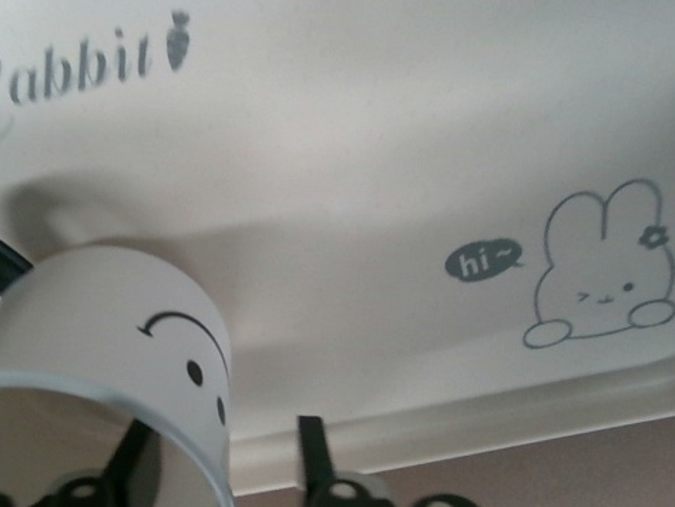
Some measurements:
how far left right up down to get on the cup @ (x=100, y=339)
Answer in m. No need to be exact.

0.03m left, 0.05m up

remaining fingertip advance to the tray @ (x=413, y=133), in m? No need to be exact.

About 0.03m

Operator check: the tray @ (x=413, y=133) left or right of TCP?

Right

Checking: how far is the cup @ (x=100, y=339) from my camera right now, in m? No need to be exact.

About 0.13m

